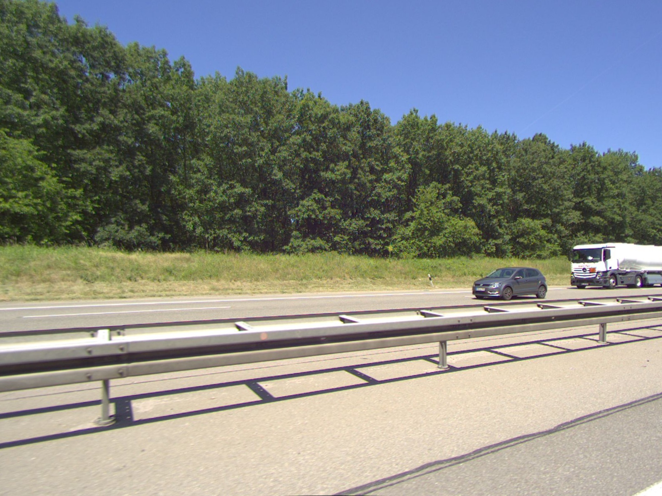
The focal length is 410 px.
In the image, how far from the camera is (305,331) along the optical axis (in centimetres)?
405

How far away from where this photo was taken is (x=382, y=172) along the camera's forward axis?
47121mm

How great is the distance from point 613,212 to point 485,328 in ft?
246

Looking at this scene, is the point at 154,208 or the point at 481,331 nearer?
the point at 481,331

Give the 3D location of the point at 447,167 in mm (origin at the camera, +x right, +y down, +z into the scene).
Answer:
(14536, -9631, 50460)

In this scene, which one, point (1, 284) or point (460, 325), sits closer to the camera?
point (460, 325)

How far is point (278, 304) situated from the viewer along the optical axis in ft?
48.3

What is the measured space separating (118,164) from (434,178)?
37.2m

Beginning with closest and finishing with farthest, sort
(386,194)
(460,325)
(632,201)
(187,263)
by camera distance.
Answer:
(460,325) → (187,263) → (386,194) → (632,201)

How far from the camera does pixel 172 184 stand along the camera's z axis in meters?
44.2

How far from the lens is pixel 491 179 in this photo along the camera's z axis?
2201 inches

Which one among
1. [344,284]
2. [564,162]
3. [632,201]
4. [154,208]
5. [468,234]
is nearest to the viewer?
[344,284]

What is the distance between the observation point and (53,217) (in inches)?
1127

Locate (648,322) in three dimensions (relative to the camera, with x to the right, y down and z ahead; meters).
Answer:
(7.60, 1.72, 9.62)

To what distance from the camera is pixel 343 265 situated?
97.0 feet

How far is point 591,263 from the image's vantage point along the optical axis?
99.1ft

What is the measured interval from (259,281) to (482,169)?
37843mm

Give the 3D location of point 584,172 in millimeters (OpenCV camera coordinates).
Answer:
(39415, -11212, 62770)

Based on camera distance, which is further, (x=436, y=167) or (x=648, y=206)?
(x=648, y=206)

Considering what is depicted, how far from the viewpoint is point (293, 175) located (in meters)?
44.8

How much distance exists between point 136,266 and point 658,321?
22.9m

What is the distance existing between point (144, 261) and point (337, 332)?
22.0m

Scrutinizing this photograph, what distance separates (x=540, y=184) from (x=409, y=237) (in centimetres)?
2432
